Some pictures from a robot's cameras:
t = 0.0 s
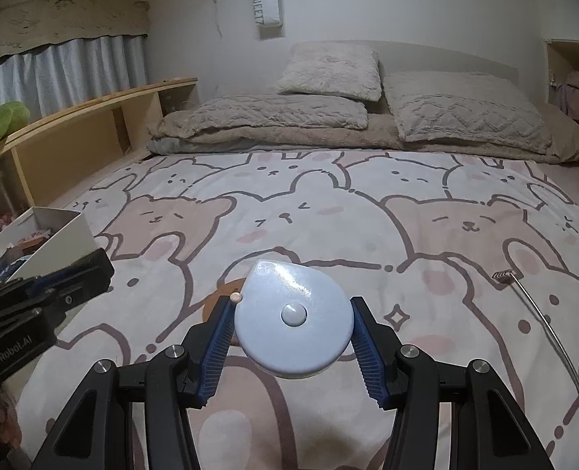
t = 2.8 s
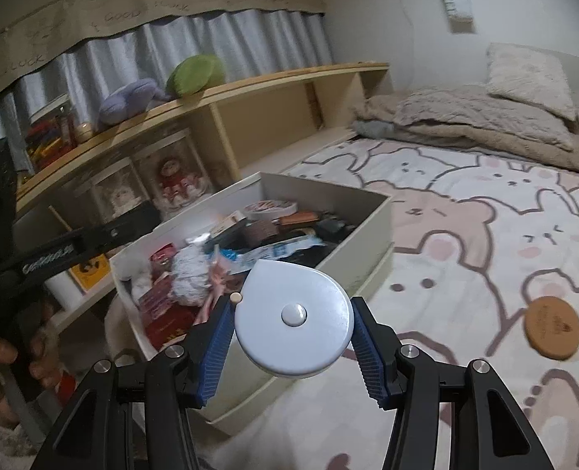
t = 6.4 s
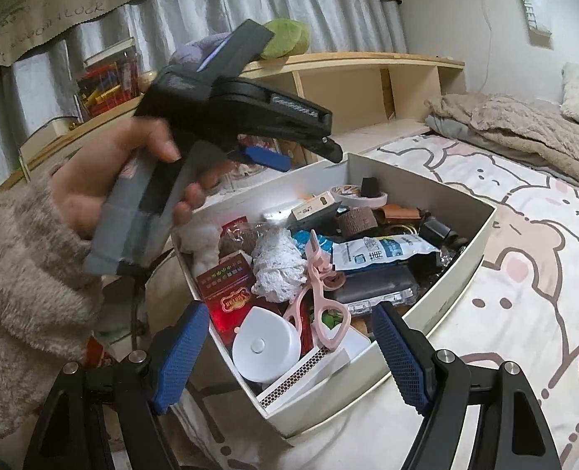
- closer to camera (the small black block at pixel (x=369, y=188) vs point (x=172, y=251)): the small black block at pixel (x=369, y=188)
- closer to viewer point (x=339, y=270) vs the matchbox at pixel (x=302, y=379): the matchbox at pixel (x=302, y=379)
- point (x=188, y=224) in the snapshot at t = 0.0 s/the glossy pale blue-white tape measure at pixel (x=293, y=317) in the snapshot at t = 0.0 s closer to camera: the glossy pale blue-white tape measure at pixel (x=293, y=317) in the snapshot at t = 0.0 s
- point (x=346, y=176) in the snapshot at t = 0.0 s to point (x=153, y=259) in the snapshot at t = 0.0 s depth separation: 16.9 centimetres
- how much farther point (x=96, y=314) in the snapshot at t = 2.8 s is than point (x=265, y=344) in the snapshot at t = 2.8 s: 42.8 centimetres
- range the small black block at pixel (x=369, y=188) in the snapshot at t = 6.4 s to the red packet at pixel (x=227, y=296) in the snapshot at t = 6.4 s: 26.2 centimetres
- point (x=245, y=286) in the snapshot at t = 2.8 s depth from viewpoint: 11.3 centimetres
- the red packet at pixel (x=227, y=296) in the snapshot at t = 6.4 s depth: 22.6 centimetres
